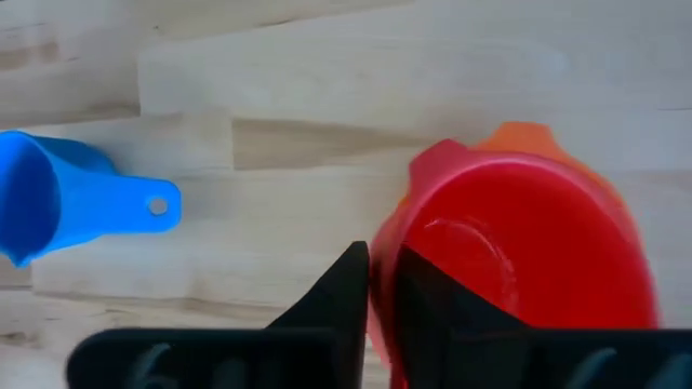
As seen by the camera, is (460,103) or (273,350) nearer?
(273,350)

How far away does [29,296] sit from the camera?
28.0cm

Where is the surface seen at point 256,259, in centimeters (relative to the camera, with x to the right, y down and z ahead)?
(-5.6, 3.8, 21.5)

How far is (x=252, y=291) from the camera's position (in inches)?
8.55

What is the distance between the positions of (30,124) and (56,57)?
5.7 cm

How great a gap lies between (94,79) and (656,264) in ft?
1.135

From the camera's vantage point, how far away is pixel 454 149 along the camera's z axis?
176 millimetres

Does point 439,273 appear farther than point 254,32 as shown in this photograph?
No

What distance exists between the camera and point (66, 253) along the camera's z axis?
0.263 metres

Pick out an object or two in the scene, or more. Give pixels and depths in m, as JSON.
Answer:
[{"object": "red measuring cup", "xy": [519, 249], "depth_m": 0.136}, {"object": "orange cup", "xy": [519, 137], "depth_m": 0.166}]

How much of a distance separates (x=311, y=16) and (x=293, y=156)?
78mm

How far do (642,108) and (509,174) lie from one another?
0.083 metres

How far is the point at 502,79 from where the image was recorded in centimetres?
16.7

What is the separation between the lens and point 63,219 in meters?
0.196

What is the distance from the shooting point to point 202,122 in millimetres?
219

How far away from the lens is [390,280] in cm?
9.2

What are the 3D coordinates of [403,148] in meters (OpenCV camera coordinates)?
(0.029, -0.026, 0.184)

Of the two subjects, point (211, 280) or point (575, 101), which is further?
point (211, 280)
